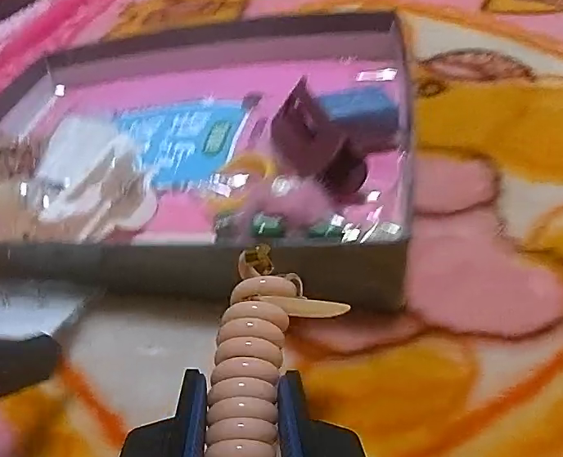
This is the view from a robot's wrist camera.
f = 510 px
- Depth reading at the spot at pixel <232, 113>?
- Around 31.7 centimetres.
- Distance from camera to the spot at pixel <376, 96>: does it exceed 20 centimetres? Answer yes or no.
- Yes.
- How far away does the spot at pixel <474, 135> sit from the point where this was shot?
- Around 27.3 centimetres.
